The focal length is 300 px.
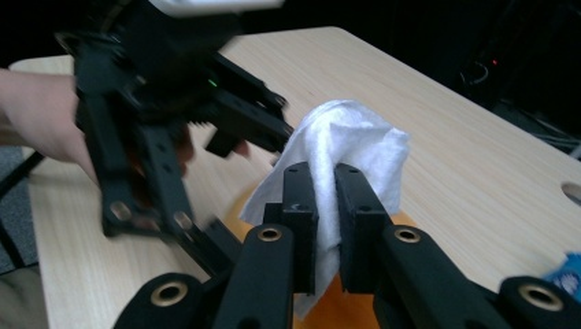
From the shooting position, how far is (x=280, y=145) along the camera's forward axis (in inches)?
7.11

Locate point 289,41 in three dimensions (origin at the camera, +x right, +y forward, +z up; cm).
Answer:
(-0.1, 58.9, 24.3)

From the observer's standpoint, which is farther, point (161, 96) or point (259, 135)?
point (259, 135)

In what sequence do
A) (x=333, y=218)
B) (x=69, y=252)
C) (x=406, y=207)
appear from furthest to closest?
1. (x=406, y=207)
2. (x=69, y=252)
3. (x=333, y=218)

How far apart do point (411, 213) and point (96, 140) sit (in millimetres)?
277

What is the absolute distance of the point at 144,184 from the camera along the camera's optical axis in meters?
0.13

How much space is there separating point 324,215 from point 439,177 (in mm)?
307

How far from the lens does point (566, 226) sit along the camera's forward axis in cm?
31.8

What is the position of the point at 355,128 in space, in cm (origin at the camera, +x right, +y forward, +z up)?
(2.6, 11.9, 1.4)

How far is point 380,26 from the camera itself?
1.47 meters

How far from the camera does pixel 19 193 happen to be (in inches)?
39.37

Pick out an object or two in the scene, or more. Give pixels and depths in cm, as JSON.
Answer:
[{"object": "wipe", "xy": [350, 150], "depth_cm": 12.3}]

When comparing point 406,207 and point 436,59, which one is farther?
point 436,59

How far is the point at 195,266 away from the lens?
0.746ft

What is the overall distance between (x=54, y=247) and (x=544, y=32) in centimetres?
174.5

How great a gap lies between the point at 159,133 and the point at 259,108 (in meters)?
0.06

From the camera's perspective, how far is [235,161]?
1.054 feet

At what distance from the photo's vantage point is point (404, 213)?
0.30 m
